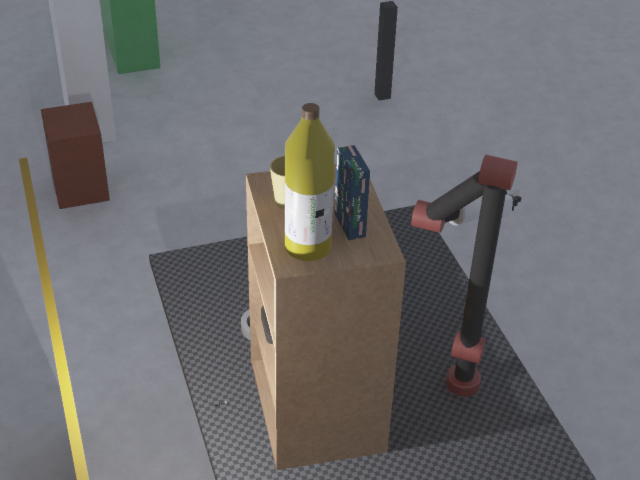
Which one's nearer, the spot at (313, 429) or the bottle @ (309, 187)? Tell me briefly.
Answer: The bottle @ (309, 187) is the nearer one.
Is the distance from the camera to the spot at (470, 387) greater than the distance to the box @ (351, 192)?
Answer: yes
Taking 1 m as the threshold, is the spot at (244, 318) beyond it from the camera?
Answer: yes
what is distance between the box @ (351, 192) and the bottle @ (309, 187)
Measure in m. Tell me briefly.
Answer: 0.11 m
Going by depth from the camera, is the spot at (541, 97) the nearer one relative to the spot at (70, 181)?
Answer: no
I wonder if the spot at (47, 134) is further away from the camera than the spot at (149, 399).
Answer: yes
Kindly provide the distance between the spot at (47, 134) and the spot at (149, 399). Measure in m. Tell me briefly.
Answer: Just about 1.12 m.
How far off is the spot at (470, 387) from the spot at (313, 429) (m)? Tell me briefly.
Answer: Close to 0.43 m.
